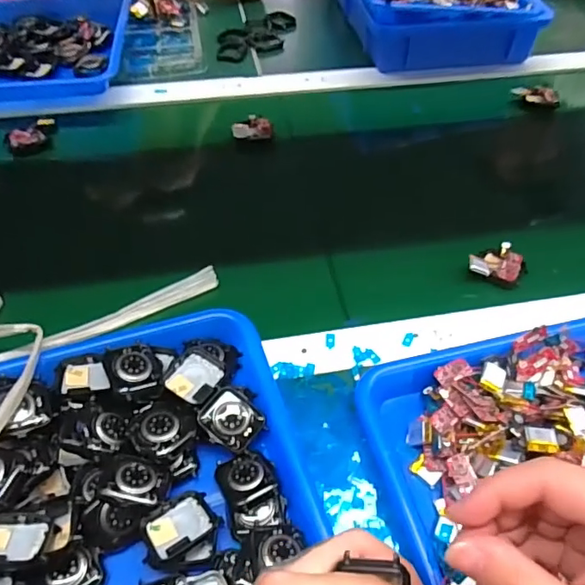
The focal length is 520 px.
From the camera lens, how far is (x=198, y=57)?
0.756m

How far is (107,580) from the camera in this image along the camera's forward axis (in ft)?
1.029

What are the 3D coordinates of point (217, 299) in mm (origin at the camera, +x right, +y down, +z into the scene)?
(-80, 12, 575)

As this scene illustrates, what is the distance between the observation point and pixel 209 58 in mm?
752

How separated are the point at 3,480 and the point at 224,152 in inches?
33.23

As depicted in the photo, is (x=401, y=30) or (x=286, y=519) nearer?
(x=286, y=519)

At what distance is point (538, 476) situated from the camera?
0.195 meters

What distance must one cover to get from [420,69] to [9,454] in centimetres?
67.7

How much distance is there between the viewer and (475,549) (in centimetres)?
19.4

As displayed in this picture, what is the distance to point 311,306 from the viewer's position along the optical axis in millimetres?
572

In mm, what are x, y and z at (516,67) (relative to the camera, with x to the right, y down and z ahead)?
(316, -308, 761)

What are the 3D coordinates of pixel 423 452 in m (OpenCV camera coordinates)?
(0.096, 0.117, 0.360)

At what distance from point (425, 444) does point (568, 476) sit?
0.566 ft

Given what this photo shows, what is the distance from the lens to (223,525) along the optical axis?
1.091ft

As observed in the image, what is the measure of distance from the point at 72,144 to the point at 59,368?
36.4 cm

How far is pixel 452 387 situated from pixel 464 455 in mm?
53

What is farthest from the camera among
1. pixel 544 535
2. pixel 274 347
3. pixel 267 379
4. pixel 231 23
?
pixel 231 23

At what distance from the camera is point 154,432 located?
349mm

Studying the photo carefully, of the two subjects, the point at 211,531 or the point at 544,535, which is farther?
the point at 211,531

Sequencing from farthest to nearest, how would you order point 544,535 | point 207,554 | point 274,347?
point 274,347
point 207,554
point 544,535

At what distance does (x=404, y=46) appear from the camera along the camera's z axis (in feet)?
2.343

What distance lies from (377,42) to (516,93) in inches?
7.50

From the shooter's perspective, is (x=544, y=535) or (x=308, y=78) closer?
(x=544, y=535)
